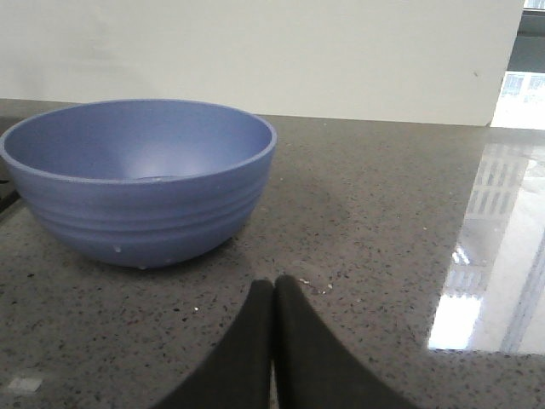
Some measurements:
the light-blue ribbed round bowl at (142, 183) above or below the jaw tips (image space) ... above
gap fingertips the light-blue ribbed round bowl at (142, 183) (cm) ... 9
